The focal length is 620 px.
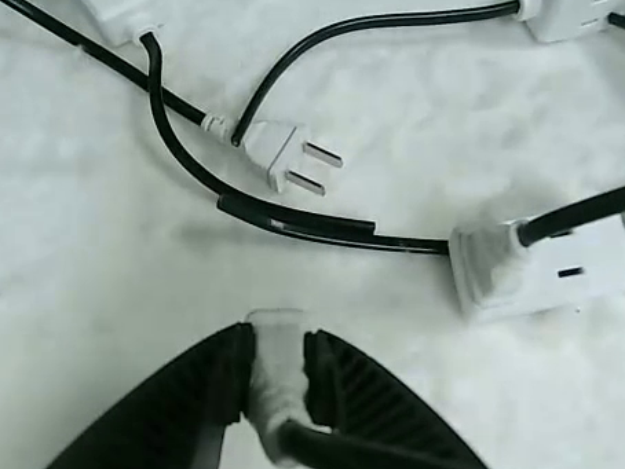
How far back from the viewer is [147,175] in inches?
8.98

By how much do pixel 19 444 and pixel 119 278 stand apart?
6.0cm

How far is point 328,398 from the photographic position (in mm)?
115

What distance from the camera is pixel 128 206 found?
8.76 inches

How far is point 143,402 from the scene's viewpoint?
0.348 ft

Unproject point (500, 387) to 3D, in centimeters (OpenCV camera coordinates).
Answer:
(5.9, 4.8, 19.2)

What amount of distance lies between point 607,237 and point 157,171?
0.153 meters

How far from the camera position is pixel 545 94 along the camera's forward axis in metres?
0.241

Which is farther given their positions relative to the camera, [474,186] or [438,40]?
[438,40]

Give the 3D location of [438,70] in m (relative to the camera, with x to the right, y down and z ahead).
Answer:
(0.049, -0.064, 0.247)

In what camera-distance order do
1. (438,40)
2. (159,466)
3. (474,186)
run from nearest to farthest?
(159,466), (474,186), (438,40)

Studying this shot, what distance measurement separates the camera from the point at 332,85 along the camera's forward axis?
0.245 meters

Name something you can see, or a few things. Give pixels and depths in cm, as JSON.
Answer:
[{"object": "white plug", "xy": [273, 384], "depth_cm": 11.8}]

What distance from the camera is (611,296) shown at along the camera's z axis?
205 mm

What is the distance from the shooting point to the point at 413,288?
207mm

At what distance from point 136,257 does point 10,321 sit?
0.045 meters

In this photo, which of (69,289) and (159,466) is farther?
(69,289)

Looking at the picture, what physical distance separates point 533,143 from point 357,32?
8.4 cm
